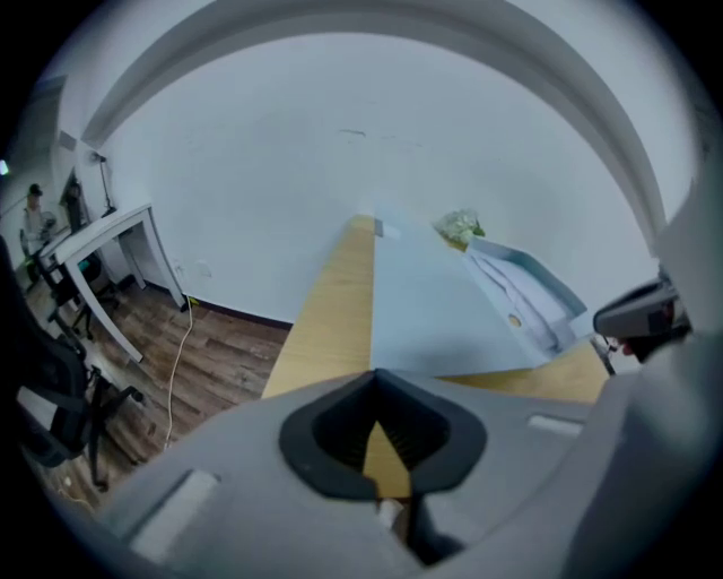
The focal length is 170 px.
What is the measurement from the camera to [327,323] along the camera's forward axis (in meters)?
0.205

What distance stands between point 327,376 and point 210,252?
92.4 centimetres

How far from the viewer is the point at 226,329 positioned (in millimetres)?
917

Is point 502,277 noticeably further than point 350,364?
Yes

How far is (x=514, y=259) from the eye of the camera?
37.4 cm

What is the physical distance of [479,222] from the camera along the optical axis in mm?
505

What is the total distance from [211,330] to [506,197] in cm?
168.8

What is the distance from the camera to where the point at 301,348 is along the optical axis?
0.574 ft

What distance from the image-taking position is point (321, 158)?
16.92 inches

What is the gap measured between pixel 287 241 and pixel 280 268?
142 mm

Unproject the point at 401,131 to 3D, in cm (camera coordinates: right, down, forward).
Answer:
(9.6, -43.5, 37.0)

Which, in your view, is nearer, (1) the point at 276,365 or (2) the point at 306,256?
(1) the point at 276,365

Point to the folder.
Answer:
(436, 305)

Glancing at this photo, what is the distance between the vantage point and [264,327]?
3.130 feet

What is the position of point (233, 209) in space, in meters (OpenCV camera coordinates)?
(-0.520, -0.307, 0.530)

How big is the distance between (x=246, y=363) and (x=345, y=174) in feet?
3.490

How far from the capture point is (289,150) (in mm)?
413

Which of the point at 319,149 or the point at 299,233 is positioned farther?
the point at 299,233
